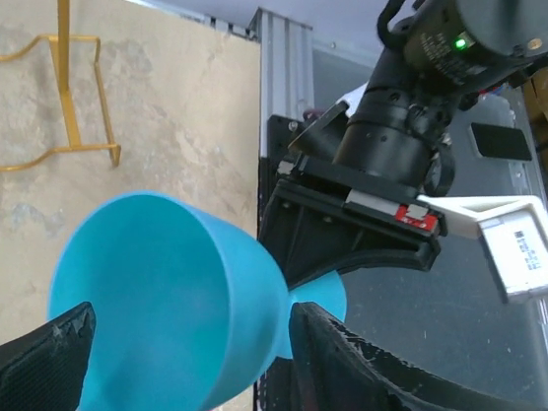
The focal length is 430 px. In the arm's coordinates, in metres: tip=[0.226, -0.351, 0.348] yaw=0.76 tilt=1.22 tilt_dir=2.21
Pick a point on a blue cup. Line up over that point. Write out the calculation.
Blue cup: pixel (177, 278)
Spot straight below the gripper: (201, 312)
Offset right in the image ≈ -0.003 m
Offset up in the image ≈ 0.020 m
Image right, in the arm's axes = (cos(yaw), sin(yaw)) = (cos(0.76), sin(0.76)) = (0.725, 0.689)
Image up, in the arm's axes = (-sin(yaw), cos(yaw)) = (-0.689, 0.725)
Move = offset right * image right + offset up * image up = -0.003 * (0.725, 0.689) + 0.020 * (-0.689, 0.725) = (-0.016, 0.012) m
Target = tip + move = (0.226, -0.351) + (-0.016, 0.012) = (0.210, -0.339) m
Length of the move = sqrt((-0.016)^2 + 0.012^2) = 0.02000 m
Lined up already (within 0.02 m)? 0.02000 >= 0.02, so no
